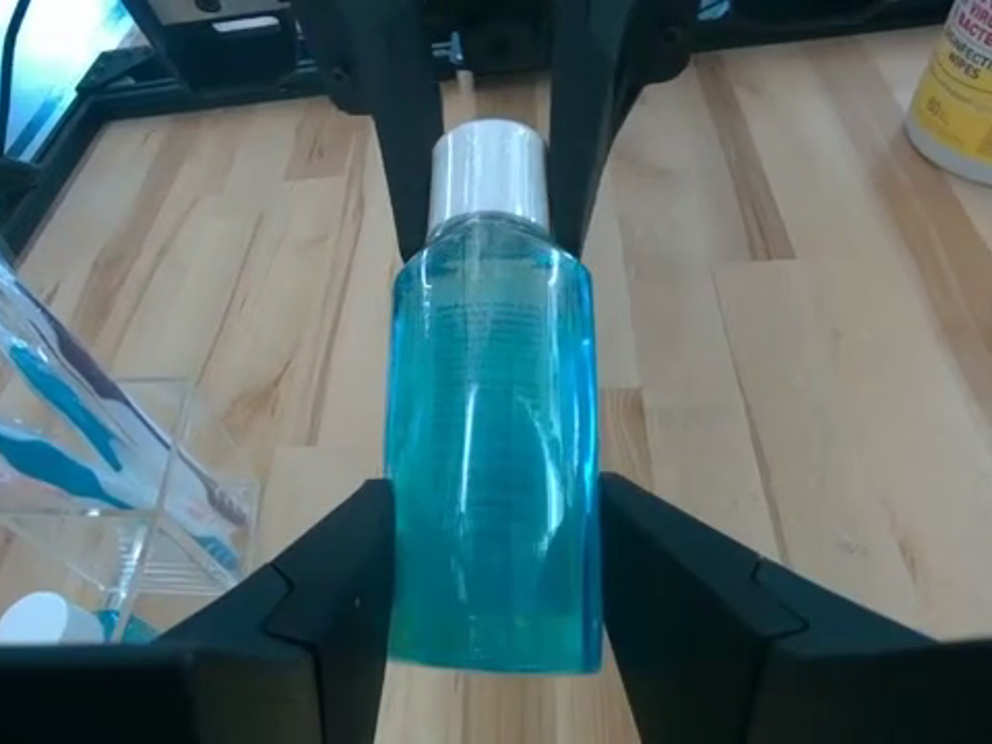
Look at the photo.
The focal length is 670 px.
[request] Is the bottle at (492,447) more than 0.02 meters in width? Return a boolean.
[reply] true
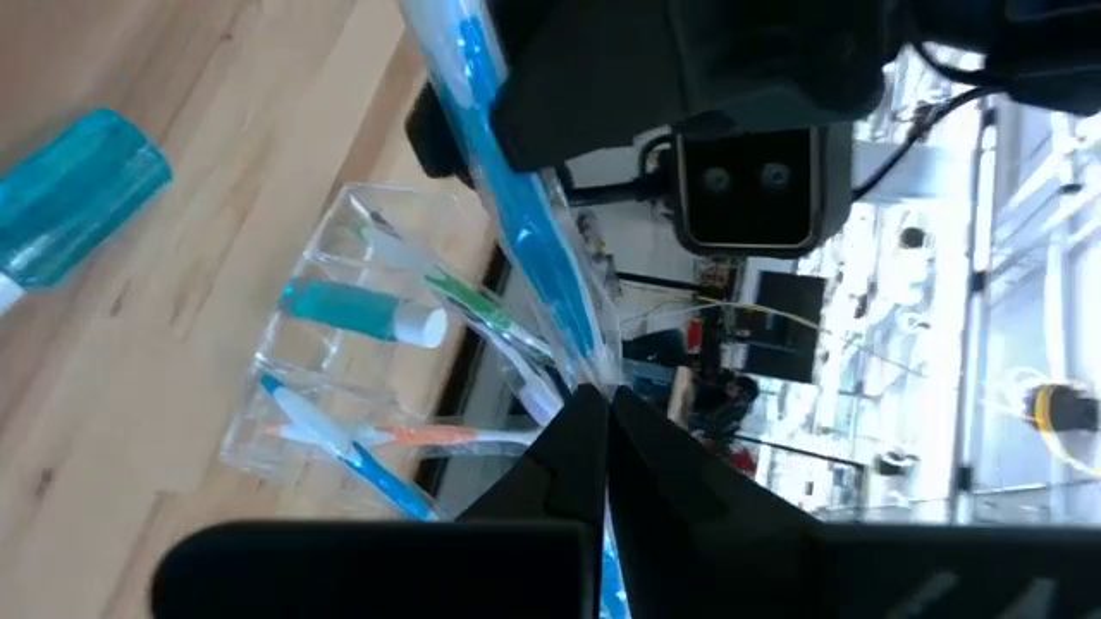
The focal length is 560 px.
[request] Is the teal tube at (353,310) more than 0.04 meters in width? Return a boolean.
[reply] false
